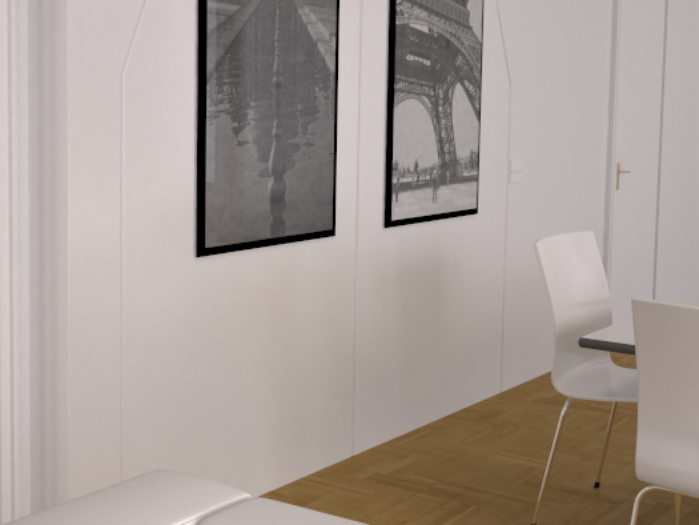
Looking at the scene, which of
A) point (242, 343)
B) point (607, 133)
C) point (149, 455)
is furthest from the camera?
point (607, 133)

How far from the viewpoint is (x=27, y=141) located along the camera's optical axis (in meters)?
3.32

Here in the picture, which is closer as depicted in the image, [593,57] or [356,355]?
[356,355]

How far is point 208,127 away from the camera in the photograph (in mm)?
3709

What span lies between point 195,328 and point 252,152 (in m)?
0.62

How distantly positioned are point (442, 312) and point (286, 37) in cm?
163

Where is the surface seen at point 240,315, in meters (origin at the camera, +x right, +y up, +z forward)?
(-0.37, -0.18, 3.97)

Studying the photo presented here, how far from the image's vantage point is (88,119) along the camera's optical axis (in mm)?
3290

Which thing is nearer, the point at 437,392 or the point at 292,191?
the point at 292,191

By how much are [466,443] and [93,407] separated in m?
1.92

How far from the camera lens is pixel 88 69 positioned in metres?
3.27

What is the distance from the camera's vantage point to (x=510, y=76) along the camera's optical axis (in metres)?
5.51

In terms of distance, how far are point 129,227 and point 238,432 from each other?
0.92 meters

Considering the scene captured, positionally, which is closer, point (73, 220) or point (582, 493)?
point (73, 220)

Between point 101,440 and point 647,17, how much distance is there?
16.6 feet

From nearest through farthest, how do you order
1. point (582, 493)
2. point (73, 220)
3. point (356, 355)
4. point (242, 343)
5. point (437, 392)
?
point (73, 220) < point (242, 343) < point (582, 493) < point (356, 355) < point (437, 392)

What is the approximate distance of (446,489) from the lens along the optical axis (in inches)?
169

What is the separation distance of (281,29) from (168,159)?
0.70m

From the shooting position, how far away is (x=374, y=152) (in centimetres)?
458

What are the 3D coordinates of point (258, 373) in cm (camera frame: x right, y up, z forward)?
(-31, -38, 409)

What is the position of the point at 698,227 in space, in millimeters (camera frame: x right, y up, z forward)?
(2467, 257, 8594)

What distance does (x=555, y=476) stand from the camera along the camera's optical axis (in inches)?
177

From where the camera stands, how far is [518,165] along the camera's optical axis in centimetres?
565
